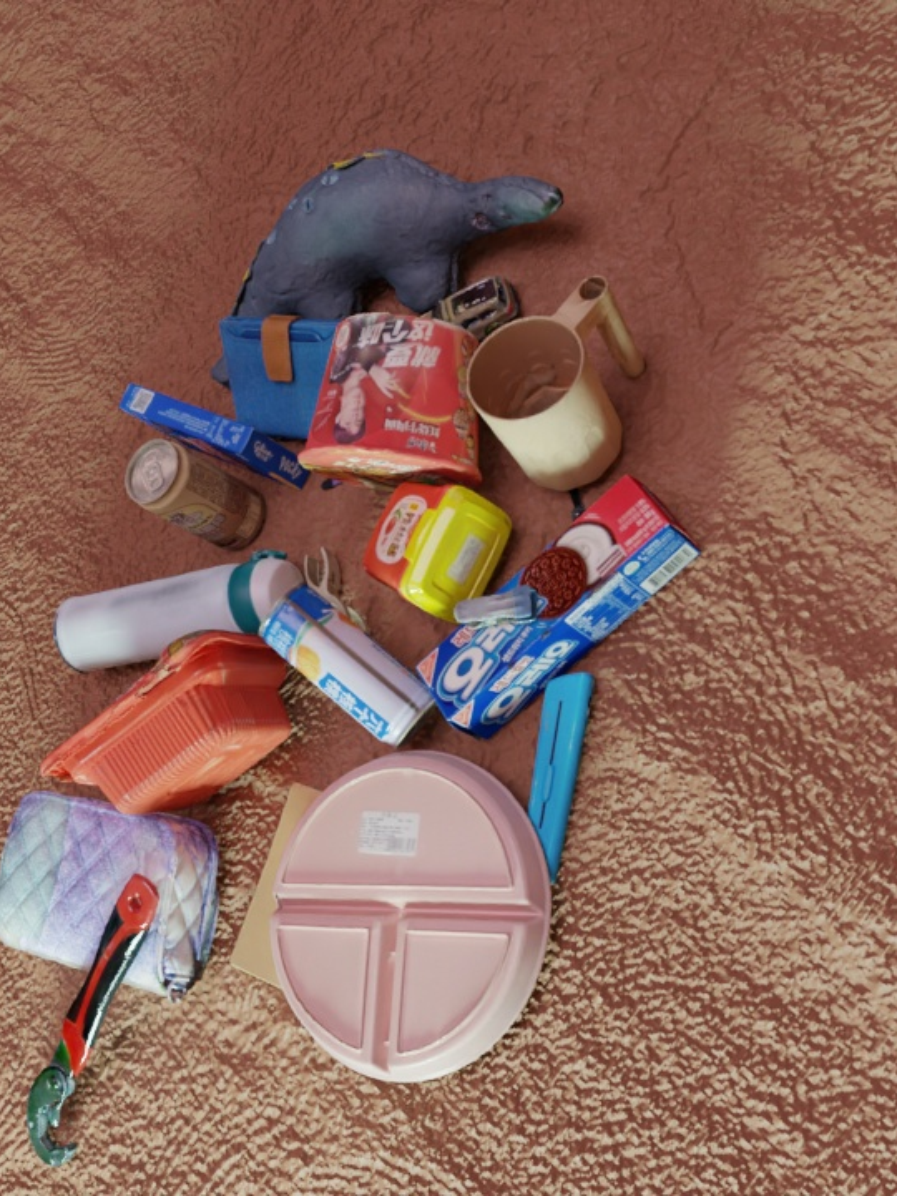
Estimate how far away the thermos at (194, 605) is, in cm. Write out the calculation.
Edges: (54, 638), (305, 581)
Physical span parallel to the image plane ≈ 21.1 cm
Span in pixels = √((305 − 54)² + (638 − 581)²) = 257 px
Focal length ≈ 1520 px
Distance from the camera = focal length × physical span ÷ span in pixels = 1520 × 21.1 ÷ 257 = 124.8 cm
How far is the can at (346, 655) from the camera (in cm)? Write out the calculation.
Edges: (276, 605), (417, 724)
Physical span parallel to the image plane ≈ 13.5 cm
Span in pixels = √((417 − 276)² + (724 − 605)²) = 185 px
Distance from the camera = focal length × physical span ÷ span in pixels = 1520 × 13.5 ÷ 185 = 110.9 cm
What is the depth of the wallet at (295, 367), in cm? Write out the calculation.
Edges: (279, 317), (279, 439)
Physical span parallel to the image plane ≈ 10.0 cm
Span in pixels = 439 − 317 = 122 px
Distance from the camera = focal length × physical span ÷ span in pixels = 1520 × 10.0 ÷ 122 = 124.6 cm
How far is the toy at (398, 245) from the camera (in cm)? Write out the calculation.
Edges: (232, 314), (561, 192)
Physical span parallel to the image plane ≈ 28.5 cm
Span in pixels = √((561 − 232)² + (314 − 192)²) = 351 px
Distance from the camera = focal length × physical span ÷ span in pixels = 1520 × 28.5 ÷ 351 = 123.4 cm
